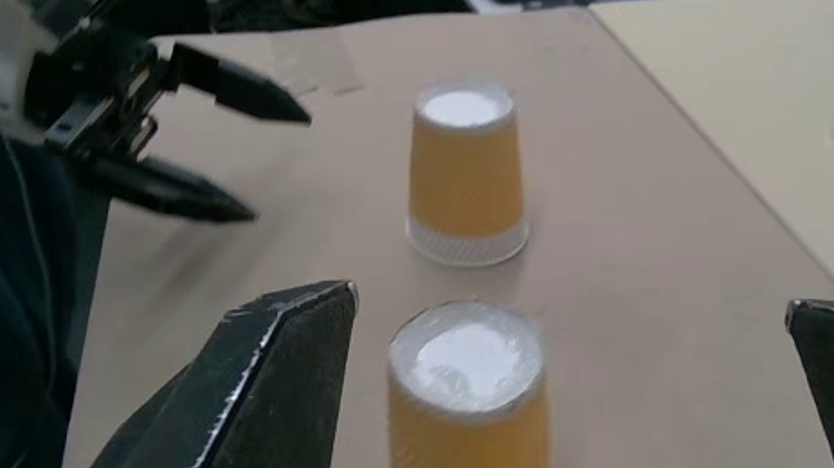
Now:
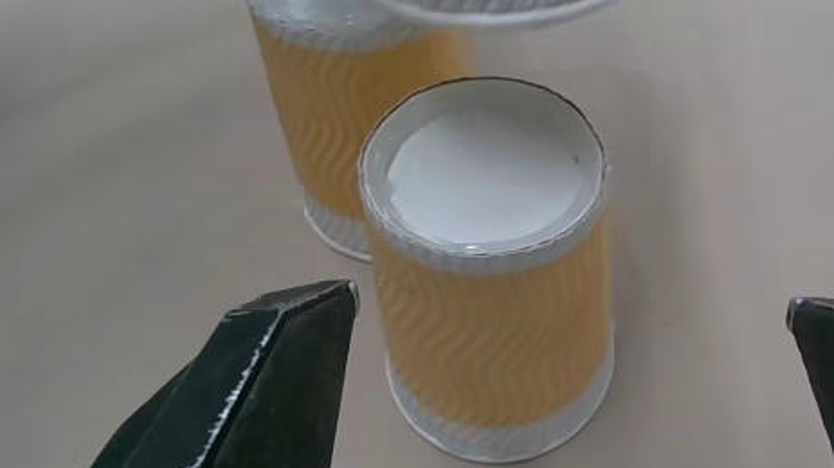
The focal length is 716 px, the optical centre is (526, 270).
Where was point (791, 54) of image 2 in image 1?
out of view
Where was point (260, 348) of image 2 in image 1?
on the gripper
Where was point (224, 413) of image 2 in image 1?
on the gripper
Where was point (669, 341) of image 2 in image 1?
out of view
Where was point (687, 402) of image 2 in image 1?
out of view
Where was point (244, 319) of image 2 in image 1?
on the gripper
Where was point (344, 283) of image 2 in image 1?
on the gripper
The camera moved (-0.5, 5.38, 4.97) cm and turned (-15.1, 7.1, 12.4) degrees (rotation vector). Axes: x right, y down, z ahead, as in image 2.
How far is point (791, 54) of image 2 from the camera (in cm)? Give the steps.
Same point in image 1: out of view, so can't triangulate
Estimated depth ~ 29.8 cm
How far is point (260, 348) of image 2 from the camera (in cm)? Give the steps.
Same point in image 1: it moves with the camera, so can't triangulate
Estimated depth ~ 7.0 cm
